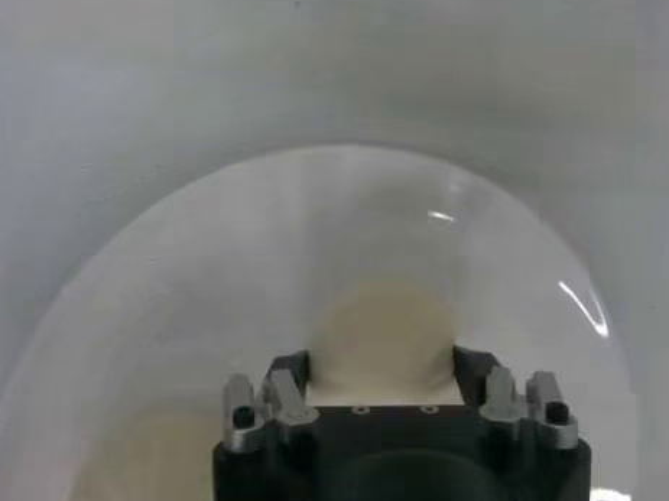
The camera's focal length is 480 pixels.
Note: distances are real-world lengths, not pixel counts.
Operator: How far would I have to move to get from the spot at <214, 227> to the spot at <83, 61> in a straight line?
Robot: Roughly 3.9 inches in a straight line.
Operator: Depth to the spot at <237, 169>, please.
Robot: It's roughly 8.5 inches from the lens.
Operator: is the spot at <373, 475> nearer to camera compared to the spot at <426, 65>
Robot: Yep.
Operator: How far is the spot at <214, 227> from where the picture was taken?
Robot: Around 8.7 inches.
Operator: what is distance of the spot at <137, 207> to the camera
Robot: The depth is 9.1 inches.
